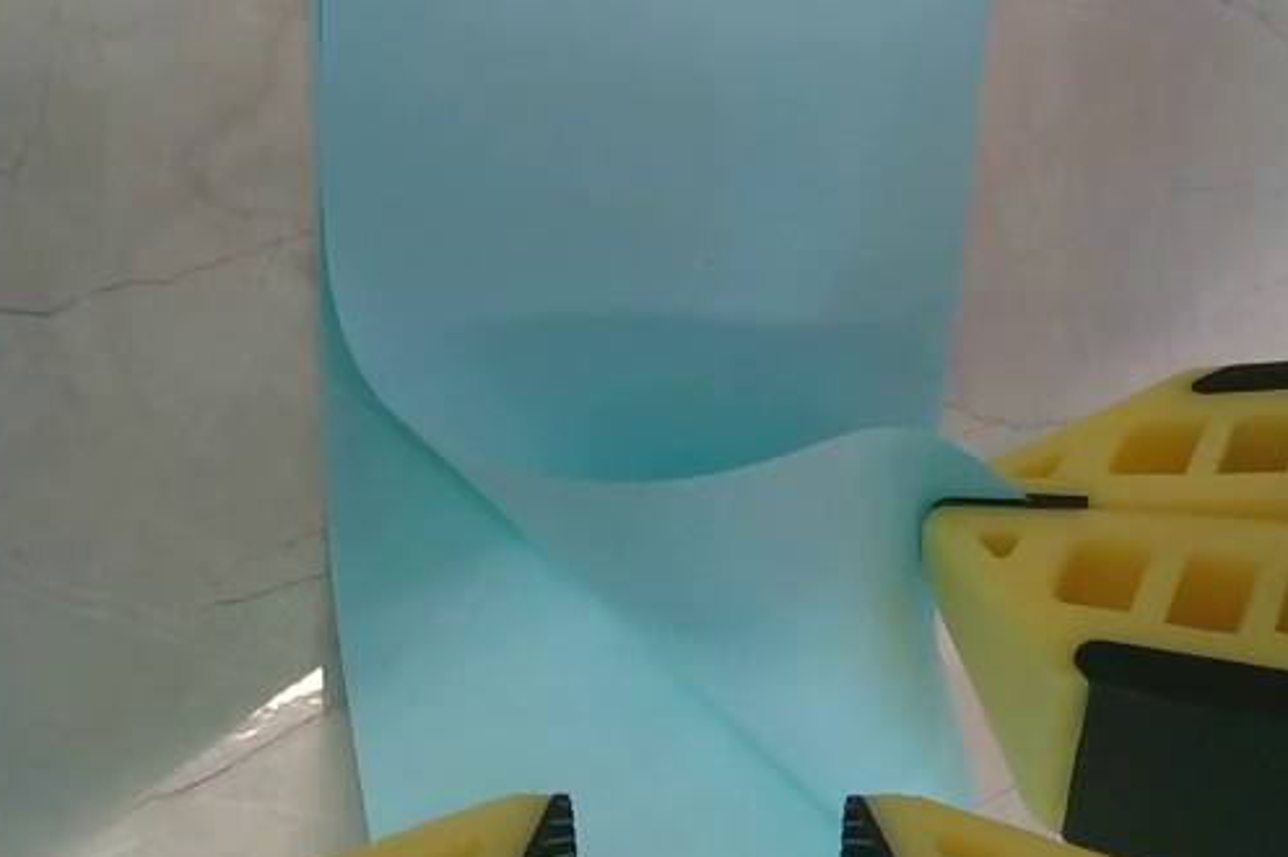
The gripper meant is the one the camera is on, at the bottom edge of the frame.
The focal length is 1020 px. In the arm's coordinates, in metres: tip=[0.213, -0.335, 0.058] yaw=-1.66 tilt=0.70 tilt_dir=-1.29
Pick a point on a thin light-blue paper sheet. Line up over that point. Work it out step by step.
Thin light-blue paper sheet: pixel (647, 86)
Where the gripper would land: (499, 695)
Offset right in the picture ≈ 0.022 m
Offset up in the picture ≈ 0.071 m
Picture right, in the arm's axes = (cos(yaw), sin(yaw)) = (cos(-1.66), sin(-1.66)) = (-0.089, -0.996)
Picture up, in the arm's axes = (-sin(yaw), cos(yaw)) = (0.996, -0.089)
Move = offset right × picture right + offset up × picture up = 0.022 × (-0.089, -0.996) + 0.071 × (0.996, -0.089) = (0.069, -0.028) m
New position = tip + move = (0.213, -0.335) + (0.069, -0.028) = (0.282, -0.363) m
Length of the move = √(0.069² + (-0.028)²) = 0.074 m
Lined up before moving (within 0.02 m)? 0.074 ≥ 0.02, so no
